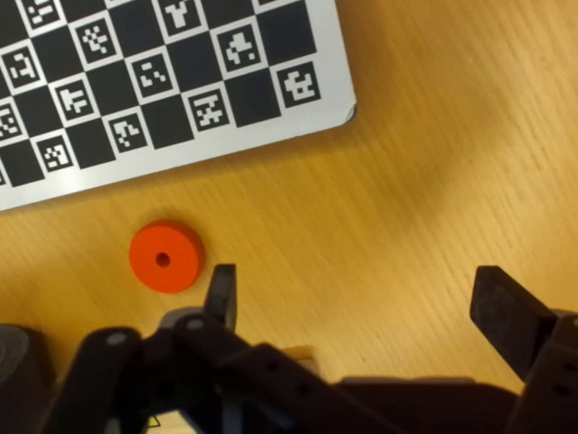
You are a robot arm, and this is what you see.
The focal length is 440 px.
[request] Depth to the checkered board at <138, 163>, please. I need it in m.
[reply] Close to 0.200 m.
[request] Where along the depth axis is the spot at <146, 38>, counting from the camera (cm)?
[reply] Depth: 18.3 cm.
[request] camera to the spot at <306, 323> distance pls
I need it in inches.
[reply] I'd say 9.1 in.
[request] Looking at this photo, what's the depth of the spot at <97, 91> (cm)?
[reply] The depth is 19.3 cm.
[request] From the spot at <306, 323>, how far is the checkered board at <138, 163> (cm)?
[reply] It comes to 11.6 cm.
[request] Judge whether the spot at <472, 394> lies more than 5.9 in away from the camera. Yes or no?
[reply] No.
